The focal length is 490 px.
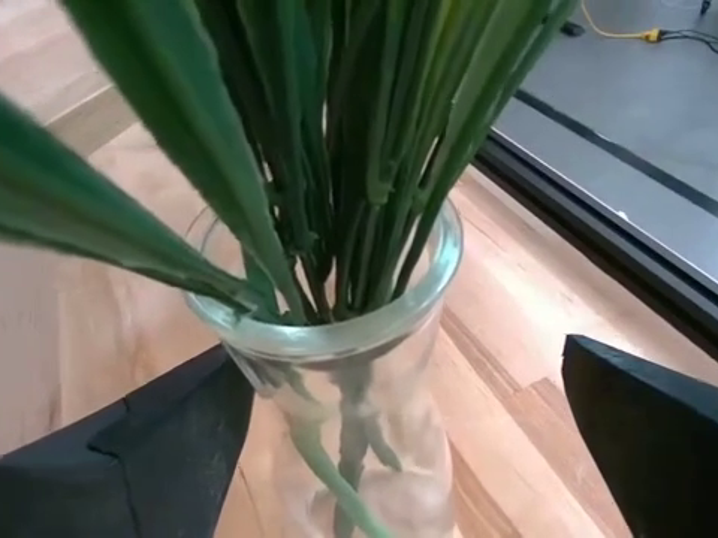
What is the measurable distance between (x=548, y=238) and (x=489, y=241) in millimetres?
33

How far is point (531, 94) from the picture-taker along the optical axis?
2.16 metres

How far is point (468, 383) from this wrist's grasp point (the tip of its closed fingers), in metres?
0.12

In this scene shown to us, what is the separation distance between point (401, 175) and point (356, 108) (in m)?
0.01

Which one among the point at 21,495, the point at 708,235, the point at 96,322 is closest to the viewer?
the point at 21,495

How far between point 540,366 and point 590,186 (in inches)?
65.14

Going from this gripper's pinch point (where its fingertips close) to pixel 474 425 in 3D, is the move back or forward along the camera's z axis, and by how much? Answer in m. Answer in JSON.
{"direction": "forward", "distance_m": 0.093}

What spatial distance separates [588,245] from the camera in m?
0.26

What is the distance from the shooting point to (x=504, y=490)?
0.595 feet

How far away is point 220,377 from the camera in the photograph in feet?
0.28

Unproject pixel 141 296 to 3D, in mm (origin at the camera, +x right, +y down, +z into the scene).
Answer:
(-122, 16, 274)

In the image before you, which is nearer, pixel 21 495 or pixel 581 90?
pixel 21 495

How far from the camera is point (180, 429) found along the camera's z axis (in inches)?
2.84

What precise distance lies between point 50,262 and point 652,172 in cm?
188.7

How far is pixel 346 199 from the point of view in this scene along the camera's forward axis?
0.07m

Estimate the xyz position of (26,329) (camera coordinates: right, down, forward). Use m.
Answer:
(-0.180, 0.033, 0.264)

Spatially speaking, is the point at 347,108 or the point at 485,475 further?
the point at 485,475

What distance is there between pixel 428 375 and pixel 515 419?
42mm

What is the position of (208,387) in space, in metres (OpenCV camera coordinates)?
(-0.025, 0.020, 0.081)

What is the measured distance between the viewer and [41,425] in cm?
22.1

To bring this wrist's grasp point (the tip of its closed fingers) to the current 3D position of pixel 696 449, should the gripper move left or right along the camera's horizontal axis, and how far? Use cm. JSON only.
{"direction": "right", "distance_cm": 3.5}

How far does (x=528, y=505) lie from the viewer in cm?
17.7

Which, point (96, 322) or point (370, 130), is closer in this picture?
point (370, 130)

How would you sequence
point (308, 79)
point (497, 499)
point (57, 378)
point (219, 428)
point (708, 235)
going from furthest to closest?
point (708, 235) → point (57, 378) → point (497, 499) → point (219, 428) → point (308, 79)

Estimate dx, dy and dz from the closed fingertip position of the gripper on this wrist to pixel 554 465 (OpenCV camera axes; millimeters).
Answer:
(63, 58, 77)

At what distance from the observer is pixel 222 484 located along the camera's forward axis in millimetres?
88

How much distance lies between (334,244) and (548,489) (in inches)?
6.02
